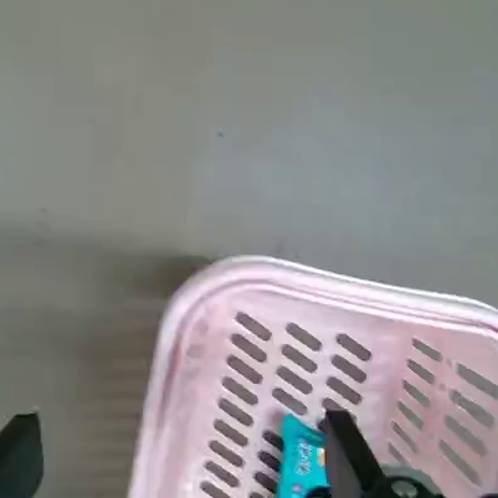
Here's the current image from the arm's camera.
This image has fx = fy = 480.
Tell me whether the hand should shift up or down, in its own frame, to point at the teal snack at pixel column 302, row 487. Down.
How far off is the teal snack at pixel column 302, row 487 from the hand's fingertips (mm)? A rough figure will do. 251mm.
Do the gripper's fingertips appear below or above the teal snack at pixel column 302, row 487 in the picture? Above.
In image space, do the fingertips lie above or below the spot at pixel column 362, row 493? Above.
